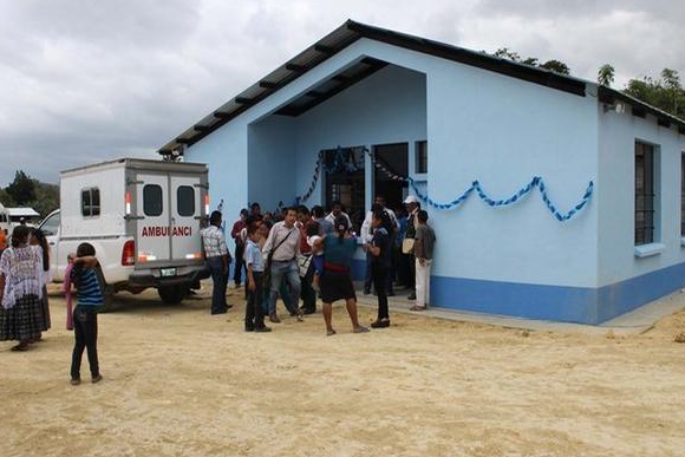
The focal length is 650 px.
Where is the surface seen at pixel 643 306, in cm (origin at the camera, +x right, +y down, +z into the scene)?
(487, 126, 1050)

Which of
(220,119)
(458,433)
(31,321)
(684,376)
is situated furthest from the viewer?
(220,119)

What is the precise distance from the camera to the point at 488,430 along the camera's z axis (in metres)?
4.72

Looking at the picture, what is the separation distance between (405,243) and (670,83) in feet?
86.7

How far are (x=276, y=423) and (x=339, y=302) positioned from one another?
6.81m

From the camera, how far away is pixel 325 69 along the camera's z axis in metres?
12.5

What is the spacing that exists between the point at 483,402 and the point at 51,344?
568 cm

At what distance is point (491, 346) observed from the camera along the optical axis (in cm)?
785

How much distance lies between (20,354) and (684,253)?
11.9 metres

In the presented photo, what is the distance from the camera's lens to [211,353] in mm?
7507

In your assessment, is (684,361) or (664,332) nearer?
(684,361)

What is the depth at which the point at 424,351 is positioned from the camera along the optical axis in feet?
24.9

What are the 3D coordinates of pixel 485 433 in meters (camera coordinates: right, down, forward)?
(1.03, 1.47, 4.65)

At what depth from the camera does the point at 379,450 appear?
4369 mm

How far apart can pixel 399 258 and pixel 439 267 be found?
6.54ft

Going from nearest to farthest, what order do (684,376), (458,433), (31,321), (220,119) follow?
(458,433) → (684,376) → (31,321) → (220,119)

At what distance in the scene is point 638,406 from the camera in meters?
5.29

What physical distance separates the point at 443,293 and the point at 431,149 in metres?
2.36

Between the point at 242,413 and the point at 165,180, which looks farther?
the point at 165,180

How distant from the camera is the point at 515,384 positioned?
604cm

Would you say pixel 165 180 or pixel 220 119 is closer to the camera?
pixel 165 180

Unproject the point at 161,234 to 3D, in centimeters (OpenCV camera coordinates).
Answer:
(-308, 10, 1105)

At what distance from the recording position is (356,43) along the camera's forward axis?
11.9m
